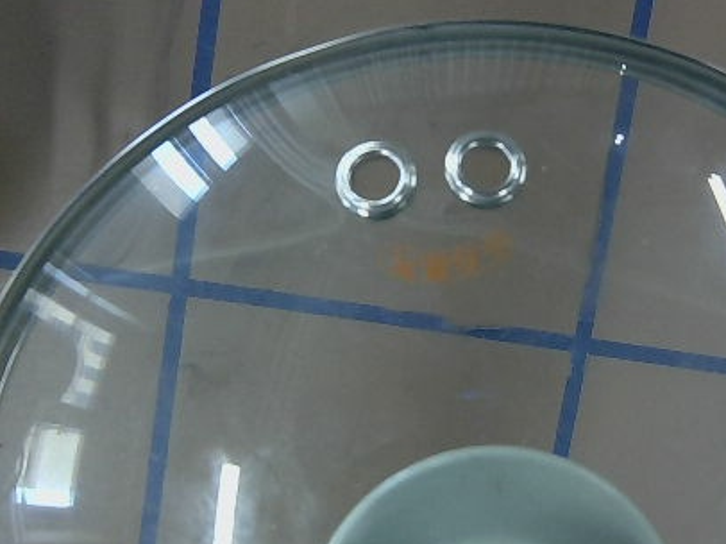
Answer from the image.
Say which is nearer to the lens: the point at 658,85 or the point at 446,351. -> the point at 658,85
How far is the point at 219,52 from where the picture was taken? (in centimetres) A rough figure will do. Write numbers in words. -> forty-six centimetres
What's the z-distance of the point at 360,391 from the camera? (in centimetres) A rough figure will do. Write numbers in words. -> forty-three centimetres
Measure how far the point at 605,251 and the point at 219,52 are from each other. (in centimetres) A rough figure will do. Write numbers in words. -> twenty-four centimetres
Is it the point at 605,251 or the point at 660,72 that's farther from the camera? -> the point at 605,251
